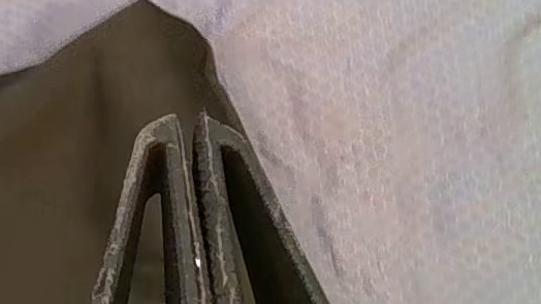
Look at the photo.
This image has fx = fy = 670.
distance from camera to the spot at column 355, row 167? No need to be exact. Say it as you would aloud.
three hundred eighty-two millimetres
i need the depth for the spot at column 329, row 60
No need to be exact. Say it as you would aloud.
three hundred ninety-two millimetres
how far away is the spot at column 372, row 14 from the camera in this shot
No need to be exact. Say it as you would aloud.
three hundred ninety-nine millimetres
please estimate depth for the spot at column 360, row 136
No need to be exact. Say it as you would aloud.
three hundred eighty-six millimetres
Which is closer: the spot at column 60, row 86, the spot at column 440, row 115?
the spot at column 60, row 86
